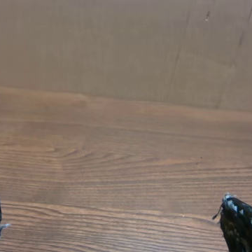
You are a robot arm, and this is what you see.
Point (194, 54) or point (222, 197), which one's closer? Should be point (222, 197).
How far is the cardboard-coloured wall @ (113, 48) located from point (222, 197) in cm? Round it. I'd say 41 cm.
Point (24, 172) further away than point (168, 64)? no
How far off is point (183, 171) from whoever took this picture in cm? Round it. Maybe 39 cm.
